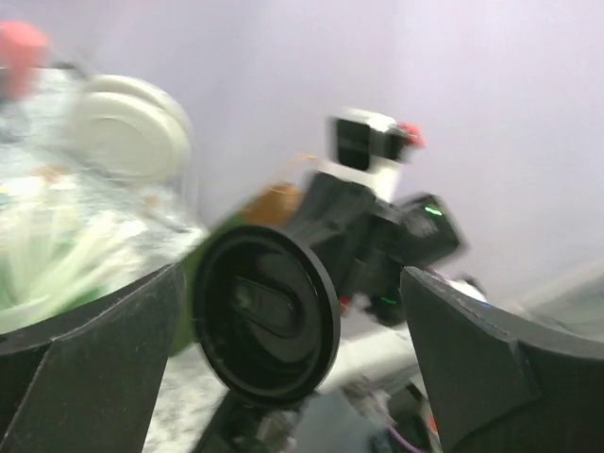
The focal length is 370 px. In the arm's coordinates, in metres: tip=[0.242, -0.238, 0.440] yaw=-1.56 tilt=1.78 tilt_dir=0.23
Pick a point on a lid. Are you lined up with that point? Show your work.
Lid: at (248, 280)
Spot straight below the gripper: below the image
Gap right in the image ≈ 0.024 m
Gap up in the image ≈ 0.065 m
Image right, in the arm's axes = (cos(yaw), sin(yaw)) = (cos(-1.56), sin(-1.56)) = (0.011, -1.000)
Image up, in the arm's axes = (-sin(yaw), cos(yaw)) = (1.000, 0.011)
Move = gap right * image right + gap up * image up = 0.024 * (0.011, -1.000) + 0.065 * (1.000, 0.011) = (0.065, -0.023) m
Goal = tip + move = (0.242, -0.238) + (0.065, -0.023) = (0.307, -0.261) m
Distance to move = sqrt(0.065^2 + (-0.023)^2) = 0.069 m
Lined up (within 0.02 m)? 0.069 >= 0.02, so no
